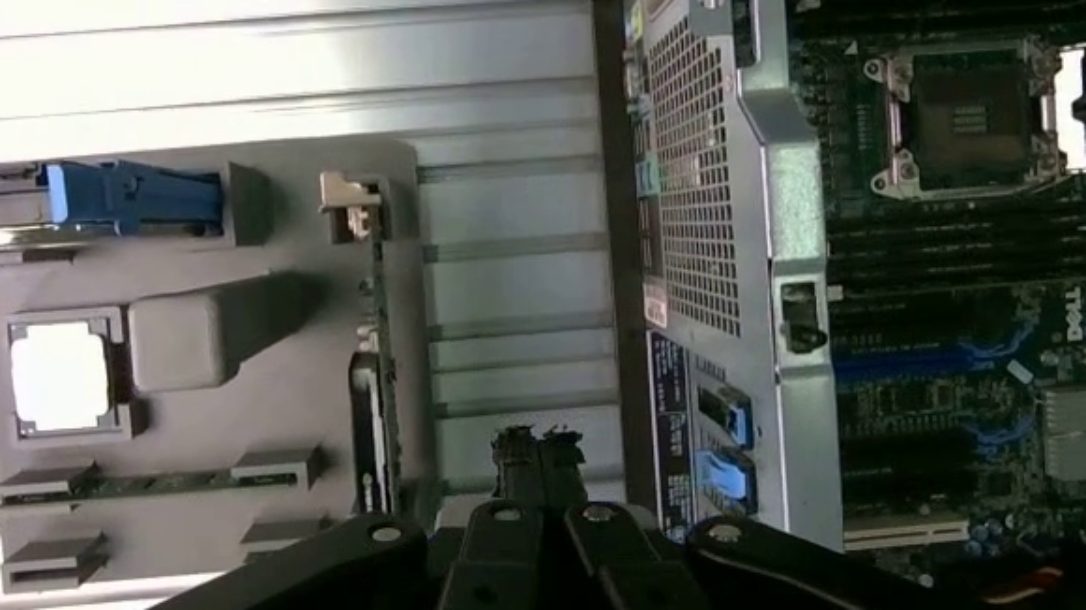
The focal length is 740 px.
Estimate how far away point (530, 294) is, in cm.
37.0
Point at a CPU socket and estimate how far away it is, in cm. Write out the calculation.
Position in the image: (970, 113)
Edges: (886, 125), (1052, 115)
Size in the image = sqrt((1052 - 886)**2 + (125 - 115)**2) = 166 px
Physical size ~ 8.1 cm
Depth = focal length * physical size / size in the image = 740 * 8.1 / 166 = 36.1 cm
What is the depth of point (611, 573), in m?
0.088
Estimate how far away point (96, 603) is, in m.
0.371
